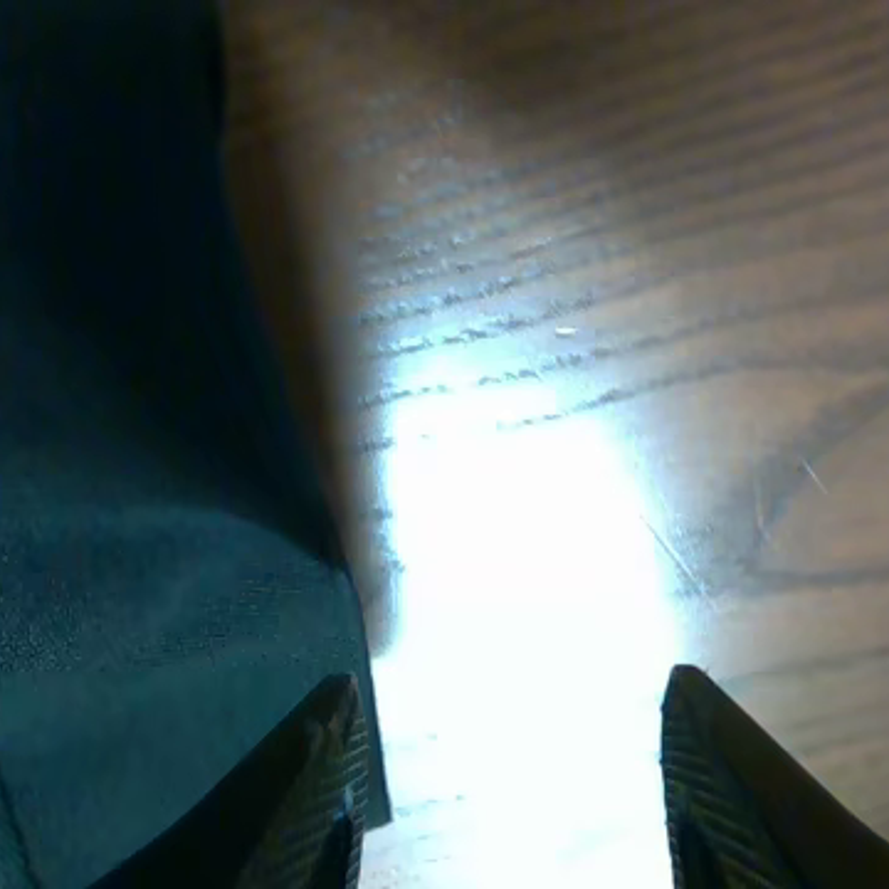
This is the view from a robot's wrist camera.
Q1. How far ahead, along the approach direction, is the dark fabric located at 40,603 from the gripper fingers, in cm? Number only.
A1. 5.8

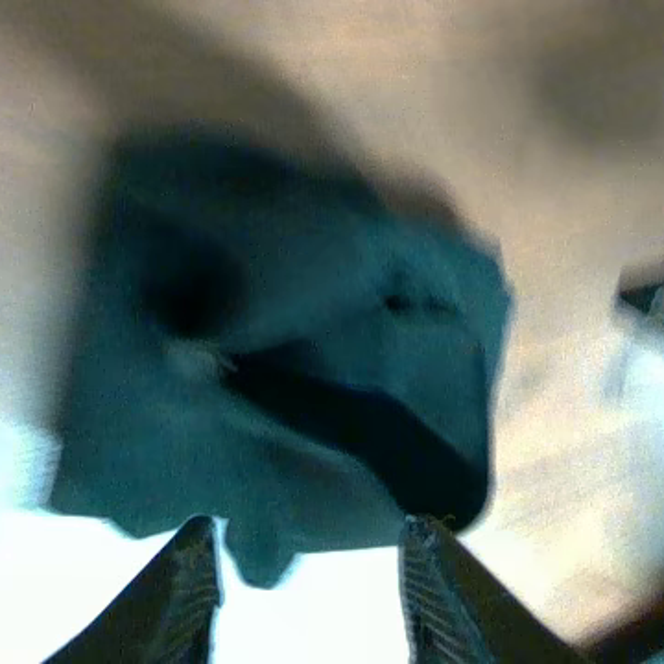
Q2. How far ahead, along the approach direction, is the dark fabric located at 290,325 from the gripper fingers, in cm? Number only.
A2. 17.6

